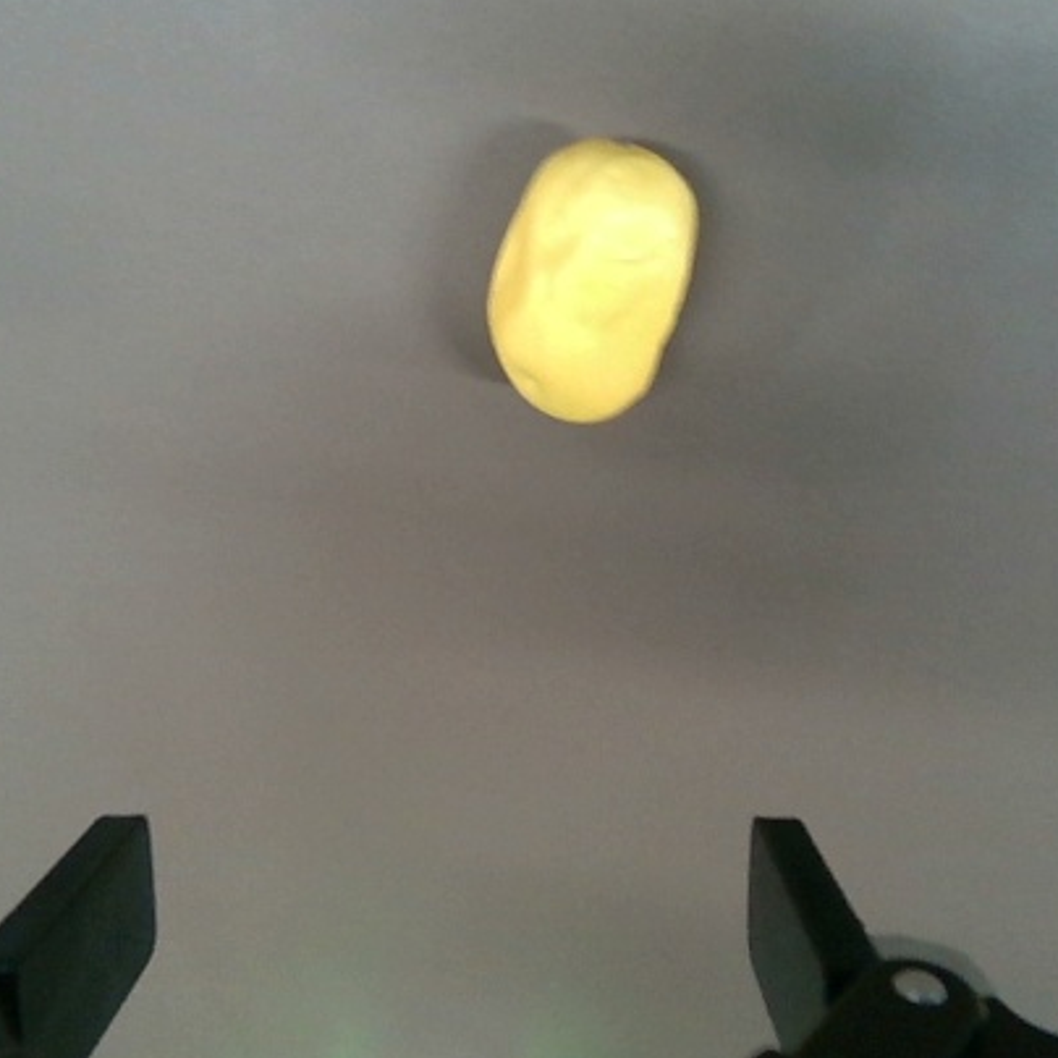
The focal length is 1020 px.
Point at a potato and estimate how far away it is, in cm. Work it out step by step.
Location: (593, 281)
Endpoints: (542, 411), (638, 148)
Apparent size = √((638 − 542)² + (411 − 148)²) = 280 px
Actual size ≈ 8.5 cm
Depth = focal length × actual size / apparent size = 1020 × 8.5 / 280 = 31.0 cm
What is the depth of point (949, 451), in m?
0.374
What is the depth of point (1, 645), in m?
0.419
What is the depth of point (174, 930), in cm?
50.7
